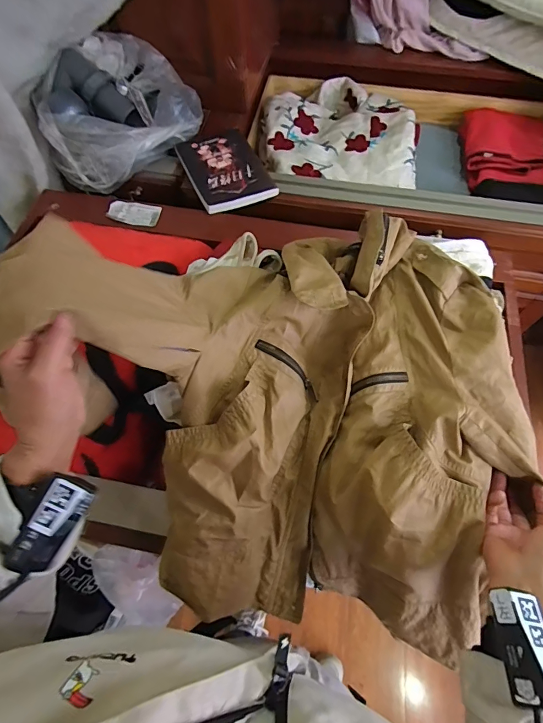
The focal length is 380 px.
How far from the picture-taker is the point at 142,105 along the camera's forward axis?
2.416 feet

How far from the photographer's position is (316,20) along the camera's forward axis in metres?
0.99

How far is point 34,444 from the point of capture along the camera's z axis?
30.4cm

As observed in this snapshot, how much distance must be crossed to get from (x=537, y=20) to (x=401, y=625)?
1212 millimetres

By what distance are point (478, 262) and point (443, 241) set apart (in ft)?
0.19

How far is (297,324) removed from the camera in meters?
0.48

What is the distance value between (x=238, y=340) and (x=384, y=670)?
4.178 ft

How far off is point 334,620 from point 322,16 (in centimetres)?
170.0

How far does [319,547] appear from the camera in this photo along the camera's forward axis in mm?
456

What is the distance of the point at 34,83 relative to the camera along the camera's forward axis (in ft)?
2.11

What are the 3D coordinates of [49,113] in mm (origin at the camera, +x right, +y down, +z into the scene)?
(-389, -434, 671)

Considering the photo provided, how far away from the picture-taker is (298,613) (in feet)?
1.51

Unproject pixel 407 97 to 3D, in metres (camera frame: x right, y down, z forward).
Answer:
(0.357, -0.691, 1.004)

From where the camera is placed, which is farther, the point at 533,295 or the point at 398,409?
the point at 533,295

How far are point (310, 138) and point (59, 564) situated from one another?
0.98 m

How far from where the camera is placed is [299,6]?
957 mm

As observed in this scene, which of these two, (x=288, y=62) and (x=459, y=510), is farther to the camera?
(x=288, y=62)

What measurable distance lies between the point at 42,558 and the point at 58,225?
260 millimetres

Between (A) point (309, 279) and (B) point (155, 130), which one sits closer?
(A) point (309, 279)

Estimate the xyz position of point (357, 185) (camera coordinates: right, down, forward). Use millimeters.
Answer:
(174, -359, 781)

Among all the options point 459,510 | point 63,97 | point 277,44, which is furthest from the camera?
point 277,44

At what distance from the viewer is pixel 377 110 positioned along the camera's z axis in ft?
3.15

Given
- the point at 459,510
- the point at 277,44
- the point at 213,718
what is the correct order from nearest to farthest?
1. the point at 213,718
2. the point at 459,510
3. the point at 277,44
